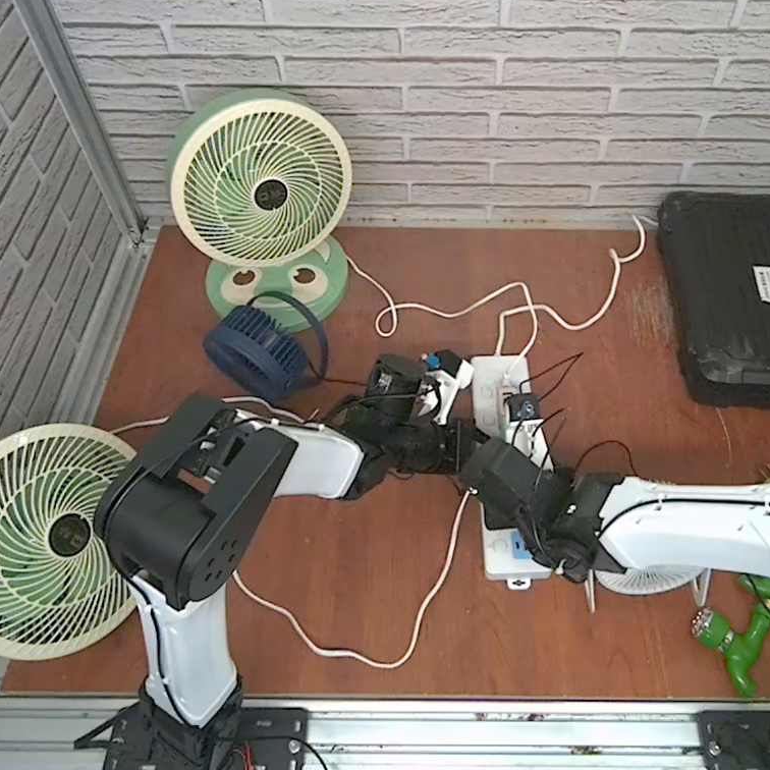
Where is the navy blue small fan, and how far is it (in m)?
(256, 354), 0.923 m
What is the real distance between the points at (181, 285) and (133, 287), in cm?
8.1
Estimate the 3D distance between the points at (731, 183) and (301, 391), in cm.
75.2
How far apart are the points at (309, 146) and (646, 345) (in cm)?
55.4
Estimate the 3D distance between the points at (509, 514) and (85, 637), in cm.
46.6
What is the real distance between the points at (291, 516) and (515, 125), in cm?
64.1
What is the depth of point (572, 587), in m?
0.862
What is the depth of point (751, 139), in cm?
114.2
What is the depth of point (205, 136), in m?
0.877
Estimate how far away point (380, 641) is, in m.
0.826
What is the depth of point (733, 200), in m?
1.176
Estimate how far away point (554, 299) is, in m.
1.132
